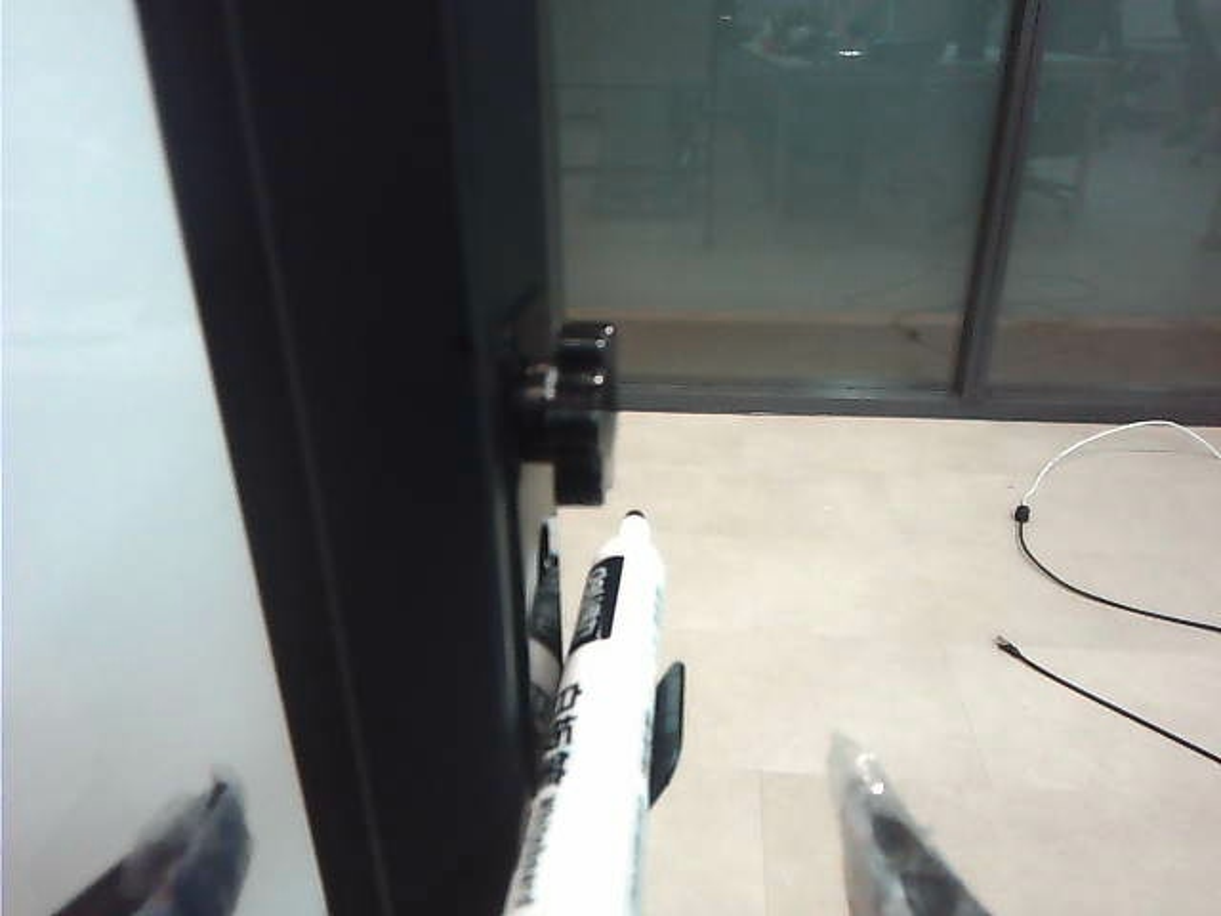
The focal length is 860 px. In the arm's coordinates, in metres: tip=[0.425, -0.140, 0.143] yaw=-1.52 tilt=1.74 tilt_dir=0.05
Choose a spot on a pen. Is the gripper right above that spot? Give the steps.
Pen: pixel (592, 733)
Going straight down, the gripper lands at: (543, 857)
Error right in the picture ~ 0.004 m
Error up in the picture ~ 0.021 m
Picture right, in the arm's axes = (cos(yaw), sin(yaw)) = (cos(-1.52), sin(-1.52)) = (0.051, -0.999)
Picture up, in the arm's axes = (-sin(yaw), cos(yaw)) = (0.999, 0.051)
Move = error right * picture right + error up * picture up = 0.004 * (0.051, -0.999) + 0.021 * (0.999, 0.051) = (0.021, -0.003) m
New position = tip + move = (0.425, -0.140) + (0.021, -0.003) = (0.446, -0.143) m
Length of the move = sqrt(0.021**2 + (-0.003)**2) = 0.021 m
Lined up (within 0.02 m)? 0.021 >= 0.02, so no
